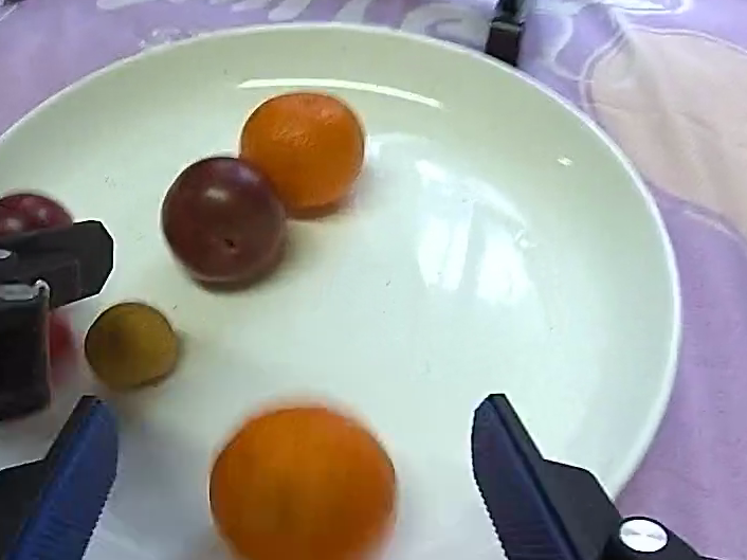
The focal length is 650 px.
**If y increases upward from the bottom of the image, is the y of the blurred orange mandarin near (302, 493) minus the y of the dark red plum positive or negative?
a) negative
b) positive**
a

**A helper must lay a rope straight from the camera to one object. Which requires the longest rope, the blurred orange mandarin near (302, 493) or the dark red plum?
a) the blurred orange mandarin
b) the dark red plum**
b

**Would `dist(the blurred orange mandarin near (302, 493)) < dist(the dark red plum)` evaluate to true, with dist measured from the camera?
a) no
b) yes**
b

**Does the right side of the frame lie nearer to the dark red plum than the left side does?
a) yes
b) no**
b

